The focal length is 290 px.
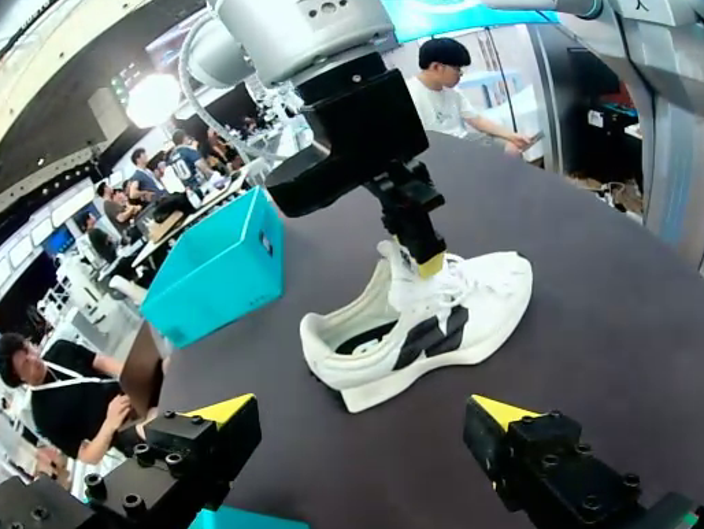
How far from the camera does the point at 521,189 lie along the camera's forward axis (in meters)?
0.518

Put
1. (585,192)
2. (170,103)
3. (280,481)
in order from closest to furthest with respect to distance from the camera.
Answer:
(280,481) < (585,192) < (170,103)

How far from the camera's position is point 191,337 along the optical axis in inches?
21.86

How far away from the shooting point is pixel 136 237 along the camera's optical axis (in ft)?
8.424

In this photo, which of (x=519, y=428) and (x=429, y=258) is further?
(x=429, y=258)

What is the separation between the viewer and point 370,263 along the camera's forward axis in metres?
0.522

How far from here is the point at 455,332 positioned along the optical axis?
0.278 m

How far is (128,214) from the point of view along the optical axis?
2.762 m

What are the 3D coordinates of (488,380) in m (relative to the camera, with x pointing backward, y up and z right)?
(-0.273, -0.124, 0.149)

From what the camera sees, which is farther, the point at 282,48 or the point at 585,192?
the point at 585,192

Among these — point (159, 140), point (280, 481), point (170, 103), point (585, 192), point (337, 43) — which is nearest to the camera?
point (337, 43)

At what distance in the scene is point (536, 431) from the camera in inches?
2.26

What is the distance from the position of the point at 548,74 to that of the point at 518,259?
1742 mm

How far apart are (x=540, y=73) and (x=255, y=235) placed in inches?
74.23

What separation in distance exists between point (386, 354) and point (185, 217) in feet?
7.414

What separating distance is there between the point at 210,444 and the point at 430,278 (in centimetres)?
23.7

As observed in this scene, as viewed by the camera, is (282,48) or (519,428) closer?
(519,428)

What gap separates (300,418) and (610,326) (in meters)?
0.409

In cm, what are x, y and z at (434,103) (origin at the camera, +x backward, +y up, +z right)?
(-127.5, 83.0, 40.9)

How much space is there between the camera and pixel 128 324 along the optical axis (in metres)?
2.684

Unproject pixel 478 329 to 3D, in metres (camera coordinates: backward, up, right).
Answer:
(-0.278, -0.067, 0.133)

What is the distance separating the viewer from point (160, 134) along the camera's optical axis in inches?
171.35

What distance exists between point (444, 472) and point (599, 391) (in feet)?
0.608
